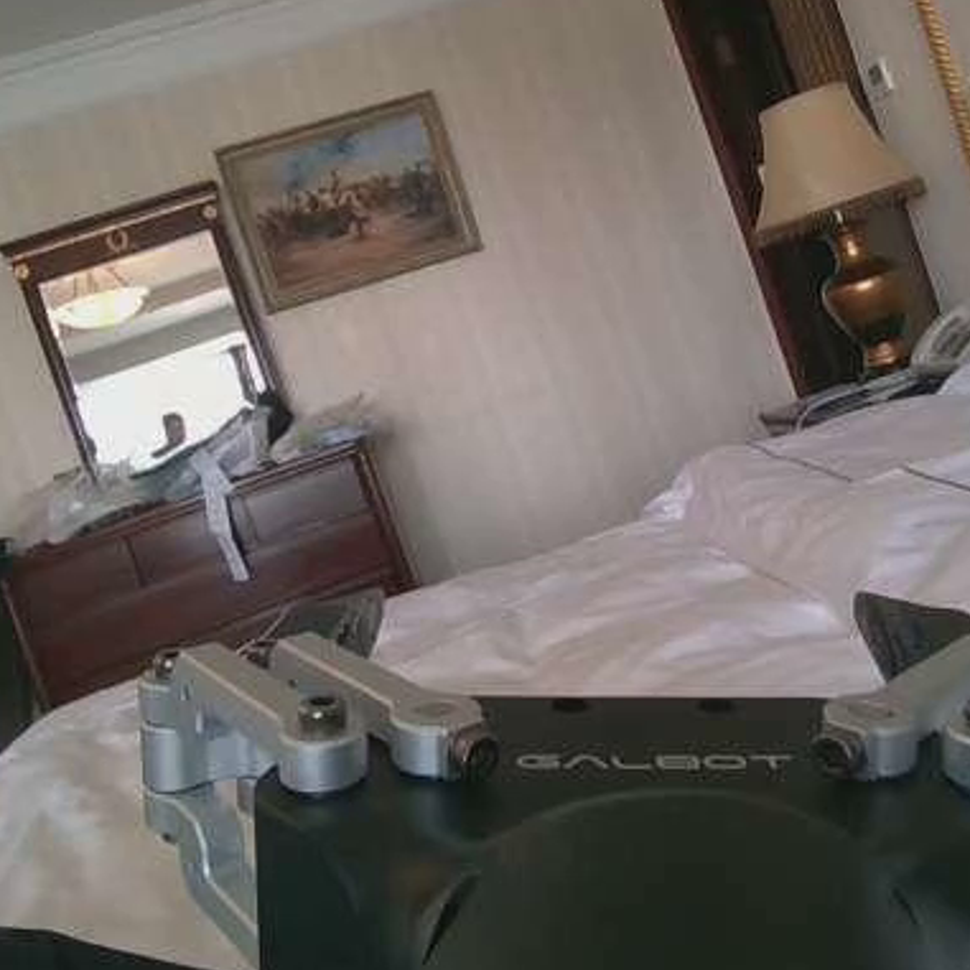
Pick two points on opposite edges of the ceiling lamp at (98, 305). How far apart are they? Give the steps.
Real span ≈ 21.8 cm
Opposite edges: (84, 329), (117, 274)
Apparent span = √((117 - 84)² + (329 - 274)²) = 64 px
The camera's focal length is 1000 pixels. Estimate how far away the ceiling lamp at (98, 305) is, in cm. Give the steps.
Depth = focal length · real span / apparent span = 1000 · 21.8 / 64 = 340.6 cm
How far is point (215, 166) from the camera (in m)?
3.538
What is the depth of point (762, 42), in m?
3.672
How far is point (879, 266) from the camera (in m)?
2.465
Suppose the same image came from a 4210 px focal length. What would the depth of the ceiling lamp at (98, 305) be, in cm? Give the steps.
Depth = focal length · real span / apparent span = 4210 · 21.8 / 64 = 1434.0 cm
